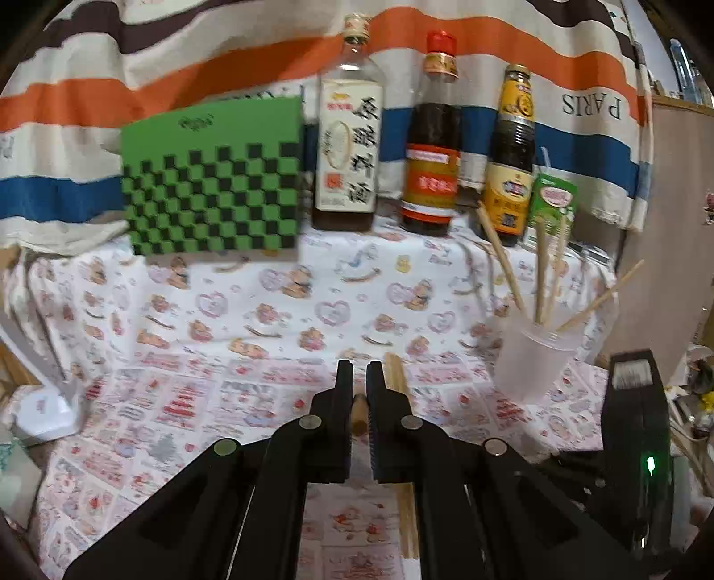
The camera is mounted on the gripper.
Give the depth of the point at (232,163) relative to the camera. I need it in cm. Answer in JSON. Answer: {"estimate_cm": 18.6}
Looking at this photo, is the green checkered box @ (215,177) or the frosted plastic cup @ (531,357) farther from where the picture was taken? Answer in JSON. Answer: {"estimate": "frosted plastic cup"}
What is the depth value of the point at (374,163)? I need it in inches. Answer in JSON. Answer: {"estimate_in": 9.9}
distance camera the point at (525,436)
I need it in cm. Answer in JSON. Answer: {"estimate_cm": 21.7}
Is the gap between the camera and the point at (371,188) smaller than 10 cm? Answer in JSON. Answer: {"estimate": false}
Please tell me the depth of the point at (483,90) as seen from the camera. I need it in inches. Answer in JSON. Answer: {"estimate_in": 9.3}
